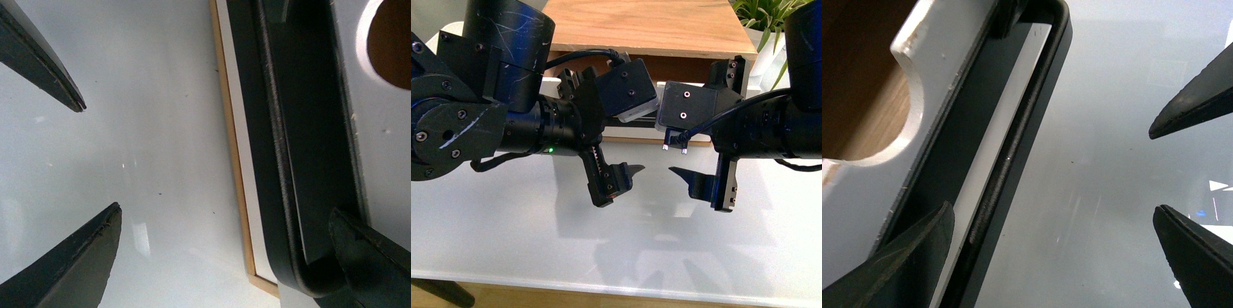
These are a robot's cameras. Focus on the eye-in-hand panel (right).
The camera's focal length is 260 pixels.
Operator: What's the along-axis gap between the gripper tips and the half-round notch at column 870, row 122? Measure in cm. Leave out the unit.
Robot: 10.5
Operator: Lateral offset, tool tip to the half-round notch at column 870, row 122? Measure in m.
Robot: left 0.129
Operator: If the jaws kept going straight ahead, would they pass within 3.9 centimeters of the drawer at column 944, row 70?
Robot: nope
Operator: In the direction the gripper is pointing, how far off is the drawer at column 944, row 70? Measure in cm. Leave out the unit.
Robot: 1.7
